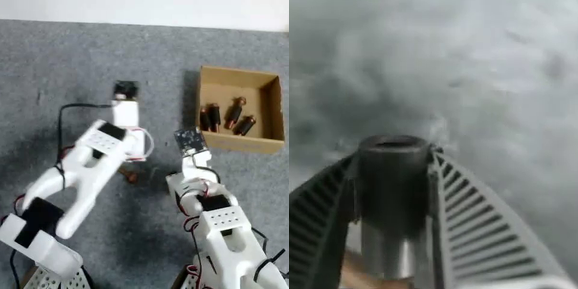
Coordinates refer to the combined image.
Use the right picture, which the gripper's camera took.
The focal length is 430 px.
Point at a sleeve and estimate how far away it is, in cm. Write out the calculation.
Pixel: (393, 179)
Edge pixels: (394, 136), (394, 278)
Apparent span = 278 - 136 = 142 px
Actual span ≈ 3.8 cm
Depth = focal length × actual span / apparent span = 430 × 3.8 / 142 = 11.5 cm
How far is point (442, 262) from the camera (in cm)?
8.6
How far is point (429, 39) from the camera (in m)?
0.141
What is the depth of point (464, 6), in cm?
14.1
